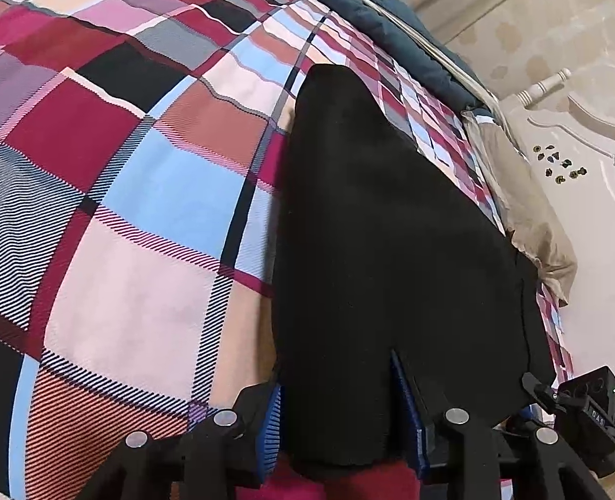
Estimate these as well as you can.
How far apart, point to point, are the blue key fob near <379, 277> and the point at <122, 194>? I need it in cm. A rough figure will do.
Can't see any blue key fob.
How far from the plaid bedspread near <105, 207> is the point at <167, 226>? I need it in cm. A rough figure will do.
3 centimeters.
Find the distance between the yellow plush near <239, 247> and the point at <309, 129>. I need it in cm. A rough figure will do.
No yellow plush in view.
